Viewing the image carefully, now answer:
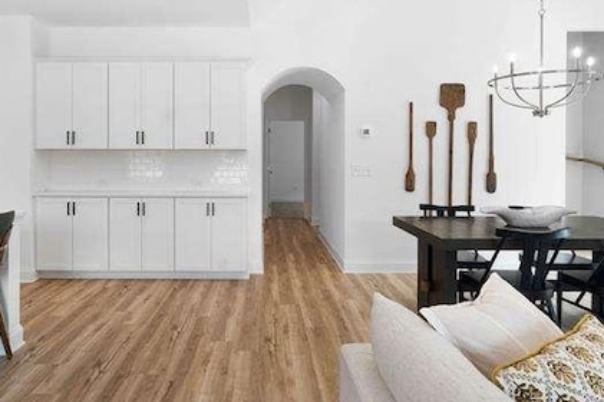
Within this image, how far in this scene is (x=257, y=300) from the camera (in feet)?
13.0

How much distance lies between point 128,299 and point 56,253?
1.14m

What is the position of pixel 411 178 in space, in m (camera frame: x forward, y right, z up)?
(5.00, 1.18, 0.26)

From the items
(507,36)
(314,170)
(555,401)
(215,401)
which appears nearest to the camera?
(555,401)

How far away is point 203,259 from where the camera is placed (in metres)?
4.56

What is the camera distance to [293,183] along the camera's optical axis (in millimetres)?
10287

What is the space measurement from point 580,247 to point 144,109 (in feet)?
12.8

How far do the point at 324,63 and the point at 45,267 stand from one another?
12.0 feet

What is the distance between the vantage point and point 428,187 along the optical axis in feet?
16.6

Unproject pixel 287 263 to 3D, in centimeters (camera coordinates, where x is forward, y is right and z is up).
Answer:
(545, -19, -74)

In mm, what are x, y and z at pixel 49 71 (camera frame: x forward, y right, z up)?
(4301, -2603, 1336)

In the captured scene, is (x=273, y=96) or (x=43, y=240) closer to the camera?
(x=43, y=240)

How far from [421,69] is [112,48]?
3.43 metres

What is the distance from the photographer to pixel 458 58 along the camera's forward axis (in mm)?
5003

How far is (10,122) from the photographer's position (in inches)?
166

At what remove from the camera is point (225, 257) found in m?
4.59

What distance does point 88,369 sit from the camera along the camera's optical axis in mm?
2604

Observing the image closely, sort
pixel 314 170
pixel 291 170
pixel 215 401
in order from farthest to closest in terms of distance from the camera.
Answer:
pixel 291 170, pixel 314 170, pixel 215 401

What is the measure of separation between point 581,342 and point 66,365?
2.65 metres

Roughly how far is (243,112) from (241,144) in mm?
331

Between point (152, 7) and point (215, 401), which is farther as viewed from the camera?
point (152, 7)

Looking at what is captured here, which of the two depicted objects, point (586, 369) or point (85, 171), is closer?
point (586, 369)

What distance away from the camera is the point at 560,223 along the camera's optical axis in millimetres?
3380
